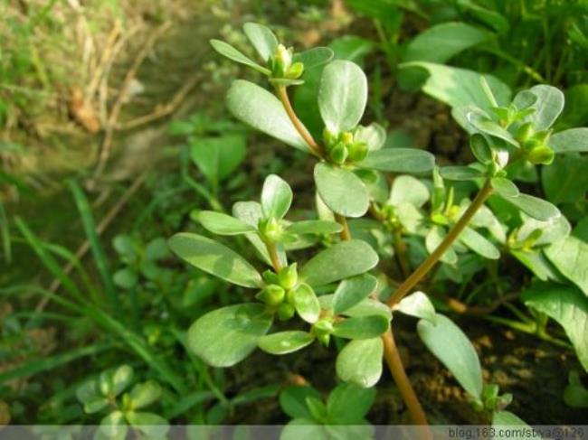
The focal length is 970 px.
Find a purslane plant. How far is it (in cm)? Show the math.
Pixel: (351, 197)
Endpoints: (188, 332), (560, 110)
Span in pixels = √((560 − 188)² + (332 − 110)²) = 433 px
Actual span ≈ 9.4 cm
Depth = focal length × actual span / span in pixels = 970 × 9.4 / 433 = 21.1 cm
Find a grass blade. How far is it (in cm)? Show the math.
Pixel: (95, 244)
Endpoints: (72, 181), (118, 312)
Span in pixels = √((118 − 72)² + (312 − 181)²) = 139 px
Actual span ≈ 4.6 cm
Depth = focal length × actual span / span in pixels = 970 × 4.6 / 139 = 32.1 cm
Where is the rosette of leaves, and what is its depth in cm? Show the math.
Pixel: (285, 288)
Endpoints: (176, 234), (381, 342)
Span in pixels = √((381 − 176)² + (342 − 234)²) = 232 px
Actual span ≈ 4.9 cm
Depth = focal length × actual span / span in pixels = 970 × 4.9 / 232 = 20.5 cm
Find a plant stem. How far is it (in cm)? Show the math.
Pixel: (441, 246)
Endpoints: (390, 306), (491, 186)
Span in pixels = √((491 − 390)² + (306 − 186)²) = 157 px
Actual span ≈ 3.6 cm
Depth = focal length × actual span / span in pixels = 970 × 3.6 / 157 = 22.2 cm
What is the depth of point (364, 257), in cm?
20.4
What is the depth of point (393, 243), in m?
0.257
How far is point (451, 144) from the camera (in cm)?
32.0
